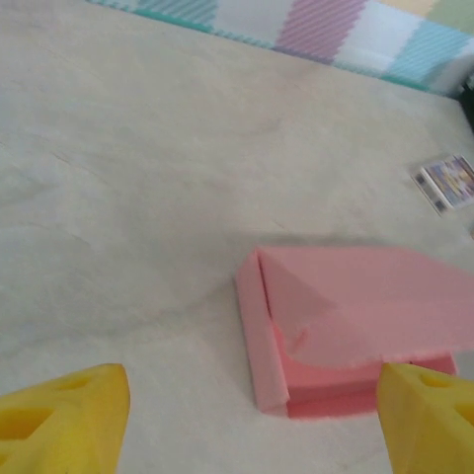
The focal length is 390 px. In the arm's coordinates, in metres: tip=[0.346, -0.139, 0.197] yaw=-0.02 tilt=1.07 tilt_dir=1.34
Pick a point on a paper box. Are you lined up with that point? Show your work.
Paper box: pixel (354, 316)
Spot straight below the gripper: (141, 447)
Error right in the picture ≈ 0.075 m
Error up in the picture ≈ 0.049 m
Picture right, in the arm's axes = (cos(yaw), sin(yaw)) = (cos(-0.02), sin(-0.02)) = (1.000, -0.020)
Picture up, in the arm's axes = (-sin(yaw), cos(yaw)) = (0.020, 1.000)
Move = error right × picture right + error up × picture up = 0.075 × (1.000, -0.020) + 0.049 × (0.020, 1.000) = (0.076, 0.048) m
Goal = tip + move = (0.346, -0.139) + (0.076, 0.048) = (0.422, -0.091) m
Distance to move = √(0.076² + 0.048²) = 0.090 m
Lined up (within 0.02 m)? 0.090 ≥ 0.02, so no
